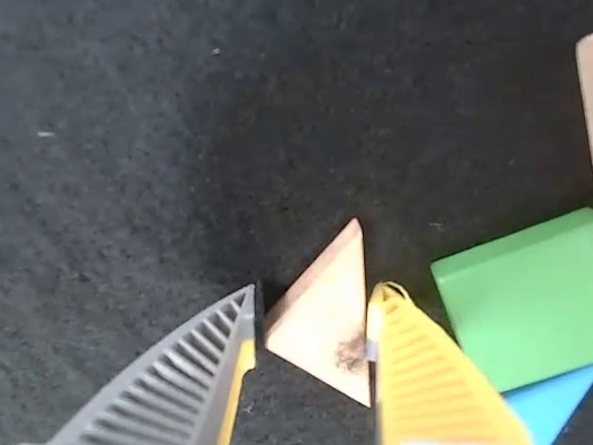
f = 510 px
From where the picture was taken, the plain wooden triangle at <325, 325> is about 0.11 meters away.
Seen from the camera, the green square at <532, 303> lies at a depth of 0.11 meters.
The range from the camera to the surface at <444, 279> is 0.11 meters.
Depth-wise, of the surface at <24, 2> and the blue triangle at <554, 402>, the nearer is the surface at <24, 2>.
